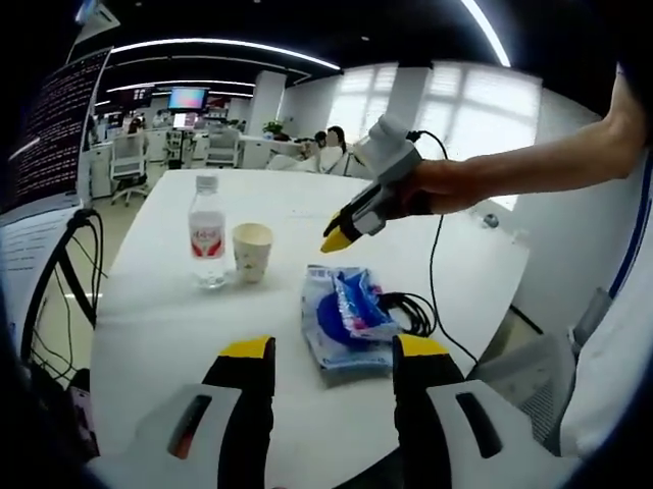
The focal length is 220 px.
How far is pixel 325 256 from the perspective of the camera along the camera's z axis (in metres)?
0.470

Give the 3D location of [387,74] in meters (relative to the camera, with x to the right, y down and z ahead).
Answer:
(0.979, -3.060, 2.956)

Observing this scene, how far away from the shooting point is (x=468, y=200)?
223 mm

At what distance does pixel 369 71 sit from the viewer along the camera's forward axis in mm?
3271

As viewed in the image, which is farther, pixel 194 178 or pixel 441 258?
pixel 194 178

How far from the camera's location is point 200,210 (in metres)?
0.238

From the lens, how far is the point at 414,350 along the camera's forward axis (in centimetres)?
8.1

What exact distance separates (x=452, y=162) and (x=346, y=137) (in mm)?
4368

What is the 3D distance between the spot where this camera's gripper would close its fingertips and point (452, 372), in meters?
0.079

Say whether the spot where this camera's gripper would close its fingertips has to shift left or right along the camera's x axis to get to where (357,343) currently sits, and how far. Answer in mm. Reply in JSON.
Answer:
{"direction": "right", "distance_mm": 36}

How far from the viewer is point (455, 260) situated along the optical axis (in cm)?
62.3

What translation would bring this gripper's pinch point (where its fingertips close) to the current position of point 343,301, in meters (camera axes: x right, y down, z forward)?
(0.017, 0.034, 0.184)

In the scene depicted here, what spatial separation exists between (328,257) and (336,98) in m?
5.050

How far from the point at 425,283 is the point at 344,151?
2259 mm

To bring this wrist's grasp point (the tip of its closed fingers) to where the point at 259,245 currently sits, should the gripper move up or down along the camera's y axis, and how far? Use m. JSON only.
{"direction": "up", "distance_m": 0.048}

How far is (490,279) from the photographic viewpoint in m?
0.565

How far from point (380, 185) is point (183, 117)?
3508 mm

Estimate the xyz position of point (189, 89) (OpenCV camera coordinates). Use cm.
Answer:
(-206.3, -220.8, 196.4)

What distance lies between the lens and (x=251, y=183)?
0.807 metres

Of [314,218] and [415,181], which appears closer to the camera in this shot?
[415,181]

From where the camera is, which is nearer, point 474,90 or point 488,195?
point 488,195

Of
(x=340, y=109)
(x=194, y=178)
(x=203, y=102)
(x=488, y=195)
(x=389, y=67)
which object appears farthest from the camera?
(x=340, y=109)

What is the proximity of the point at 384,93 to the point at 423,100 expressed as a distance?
3.026 feet

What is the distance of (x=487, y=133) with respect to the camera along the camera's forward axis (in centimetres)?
188.6

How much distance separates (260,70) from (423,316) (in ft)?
22.038

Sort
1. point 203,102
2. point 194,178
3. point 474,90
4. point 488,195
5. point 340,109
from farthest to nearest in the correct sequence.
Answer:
point 340,109 > point 203,102 > point 474,90 > point 194,178 > point 488,195

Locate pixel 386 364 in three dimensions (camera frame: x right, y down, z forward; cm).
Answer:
(6.8, 15.5, 24.0)
